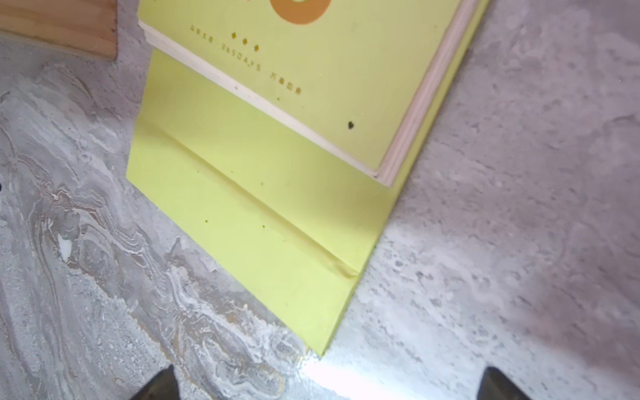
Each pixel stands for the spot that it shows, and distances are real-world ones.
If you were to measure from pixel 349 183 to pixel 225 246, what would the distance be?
0.074m

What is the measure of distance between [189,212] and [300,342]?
0.083 metres

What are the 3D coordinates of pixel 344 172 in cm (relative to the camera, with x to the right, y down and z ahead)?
(0.9, -1.0, 13.0)

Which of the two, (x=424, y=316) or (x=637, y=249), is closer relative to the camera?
(x=637, y=249)

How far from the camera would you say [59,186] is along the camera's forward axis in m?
0.258

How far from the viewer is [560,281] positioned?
4.05 inches

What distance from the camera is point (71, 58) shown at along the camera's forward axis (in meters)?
0.237

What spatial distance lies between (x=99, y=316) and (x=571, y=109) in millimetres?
286

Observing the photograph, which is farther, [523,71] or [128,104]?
[128,104]

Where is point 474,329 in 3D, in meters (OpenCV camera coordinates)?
(0.052, 0.041, 0.117)

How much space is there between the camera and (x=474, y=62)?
4.33 inches

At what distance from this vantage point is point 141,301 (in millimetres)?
215

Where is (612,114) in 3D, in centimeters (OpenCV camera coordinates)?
(8.1, -2.2, 9.4)

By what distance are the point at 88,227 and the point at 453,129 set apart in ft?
0.803

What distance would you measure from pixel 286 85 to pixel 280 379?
0.404ft

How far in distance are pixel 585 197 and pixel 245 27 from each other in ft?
0.429

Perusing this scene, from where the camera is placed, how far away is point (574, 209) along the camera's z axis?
3.93 inches

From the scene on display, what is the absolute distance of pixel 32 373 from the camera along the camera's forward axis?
0.307m

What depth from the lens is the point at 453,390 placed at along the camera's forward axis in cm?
12.2

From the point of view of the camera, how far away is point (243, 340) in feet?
0.566

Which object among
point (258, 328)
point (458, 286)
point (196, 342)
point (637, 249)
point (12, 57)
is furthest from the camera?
point (12, 57)

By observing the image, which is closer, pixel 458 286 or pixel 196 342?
pixel 458 286

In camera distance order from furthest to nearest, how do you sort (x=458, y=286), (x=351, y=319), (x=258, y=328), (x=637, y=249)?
(x=258, y=328) > (x=351, y=319) > (x=458, y=286) > (x=637, y=249)
